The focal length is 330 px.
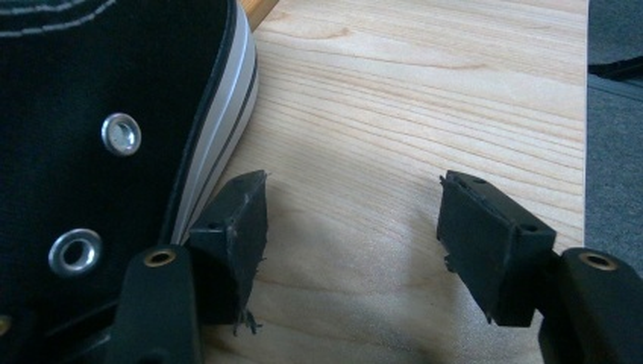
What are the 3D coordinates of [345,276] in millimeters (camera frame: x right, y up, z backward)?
(7, -29, -101)

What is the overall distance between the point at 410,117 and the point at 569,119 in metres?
0.064

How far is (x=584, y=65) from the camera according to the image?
5.79 inches

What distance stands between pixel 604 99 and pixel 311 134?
3.966 feet

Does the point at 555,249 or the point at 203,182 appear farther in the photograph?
the point at 555,249

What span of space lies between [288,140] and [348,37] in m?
0.066

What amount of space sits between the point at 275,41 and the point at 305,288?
11.5cm

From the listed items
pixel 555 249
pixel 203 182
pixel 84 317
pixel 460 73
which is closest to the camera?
pixel 84 317

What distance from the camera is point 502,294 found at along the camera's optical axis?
68 millimetres

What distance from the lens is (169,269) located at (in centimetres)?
5.7

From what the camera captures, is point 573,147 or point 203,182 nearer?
point 203,182

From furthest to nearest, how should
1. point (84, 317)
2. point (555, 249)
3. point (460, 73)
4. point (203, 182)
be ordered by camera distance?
1. point (460, 73)
2. point (555, 249)
3. point (203, 182)
4. point (84, 317)

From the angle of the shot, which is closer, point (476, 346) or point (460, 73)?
point (476, 346)

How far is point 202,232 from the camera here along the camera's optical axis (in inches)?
2.47

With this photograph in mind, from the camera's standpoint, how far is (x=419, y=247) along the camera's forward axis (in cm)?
10.6

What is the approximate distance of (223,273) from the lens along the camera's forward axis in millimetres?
66

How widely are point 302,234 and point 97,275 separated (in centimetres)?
5.9

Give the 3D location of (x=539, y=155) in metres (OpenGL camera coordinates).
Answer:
(0.082, 0.010, -0.123)

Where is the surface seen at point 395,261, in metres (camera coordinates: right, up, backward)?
(0.023, -0.025, -0.104)

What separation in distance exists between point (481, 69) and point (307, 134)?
85 mm

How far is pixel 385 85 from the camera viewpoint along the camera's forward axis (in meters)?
0.141

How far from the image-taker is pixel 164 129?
77 mm

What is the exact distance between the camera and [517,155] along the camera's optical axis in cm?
12.3
